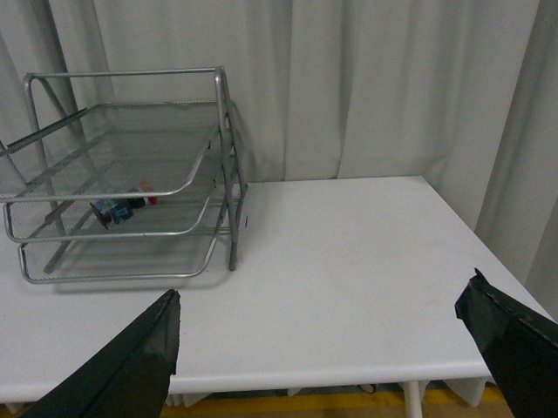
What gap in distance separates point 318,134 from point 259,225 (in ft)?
0.753

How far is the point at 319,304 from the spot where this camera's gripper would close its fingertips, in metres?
0.371

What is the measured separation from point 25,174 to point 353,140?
1.834 ft

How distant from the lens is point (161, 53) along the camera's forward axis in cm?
61.1

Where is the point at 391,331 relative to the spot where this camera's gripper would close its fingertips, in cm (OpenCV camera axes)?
(12.6, 11.9, 31.2)

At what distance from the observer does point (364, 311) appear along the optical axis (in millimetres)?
443

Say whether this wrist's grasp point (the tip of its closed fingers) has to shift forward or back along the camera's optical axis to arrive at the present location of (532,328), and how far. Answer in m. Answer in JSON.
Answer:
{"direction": "back", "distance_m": 0.025}

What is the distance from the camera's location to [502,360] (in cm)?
8.4

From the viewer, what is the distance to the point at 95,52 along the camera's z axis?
1.971 feet

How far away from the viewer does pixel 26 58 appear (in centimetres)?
58.9

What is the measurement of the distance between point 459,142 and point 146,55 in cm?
61.6

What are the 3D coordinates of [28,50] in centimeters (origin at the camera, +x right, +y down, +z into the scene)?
(-42.3, -27.4, 58.0)

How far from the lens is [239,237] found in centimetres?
59.2

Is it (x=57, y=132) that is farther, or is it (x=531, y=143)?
(x=531, y=143)

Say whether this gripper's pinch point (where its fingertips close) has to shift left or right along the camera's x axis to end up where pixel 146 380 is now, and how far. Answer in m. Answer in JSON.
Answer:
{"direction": "left", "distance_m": 0.038}

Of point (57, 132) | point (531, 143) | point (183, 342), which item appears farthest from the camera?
point (531, 143)

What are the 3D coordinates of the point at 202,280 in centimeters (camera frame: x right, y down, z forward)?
(-11.0, 9.7, 50.0)

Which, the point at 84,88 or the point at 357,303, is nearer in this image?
the point at 357,303

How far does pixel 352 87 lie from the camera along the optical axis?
2.120 feet

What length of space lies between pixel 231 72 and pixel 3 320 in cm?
51.6

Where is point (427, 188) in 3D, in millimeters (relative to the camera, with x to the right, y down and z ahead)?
(310, -52, 725)

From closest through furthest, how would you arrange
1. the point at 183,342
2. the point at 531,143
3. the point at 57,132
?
the point at 183,342
the point at 57,132
the point at 531,143

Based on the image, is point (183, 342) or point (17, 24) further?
point (17, 24)

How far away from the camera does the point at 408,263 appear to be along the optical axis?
0.522m

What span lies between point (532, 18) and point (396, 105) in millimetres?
239

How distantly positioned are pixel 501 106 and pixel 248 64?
45.9cm

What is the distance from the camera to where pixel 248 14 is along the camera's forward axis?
0.582 meters
